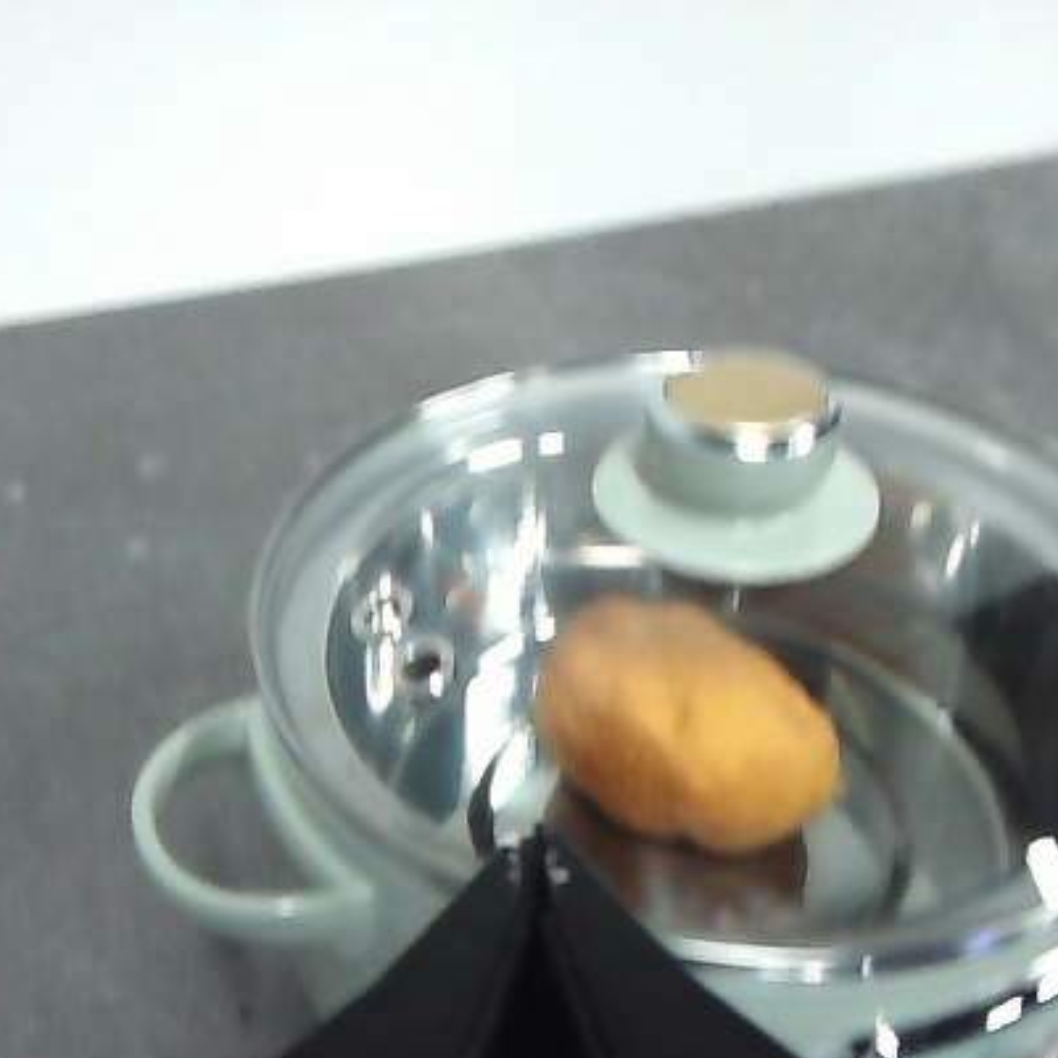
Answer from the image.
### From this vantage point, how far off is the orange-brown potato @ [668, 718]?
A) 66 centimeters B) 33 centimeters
B

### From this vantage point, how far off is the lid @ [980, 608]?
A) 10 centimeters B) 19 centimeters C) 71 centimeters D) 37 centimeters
D

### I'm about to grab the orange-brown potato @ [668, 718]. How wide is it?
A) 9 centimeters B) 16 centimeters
A

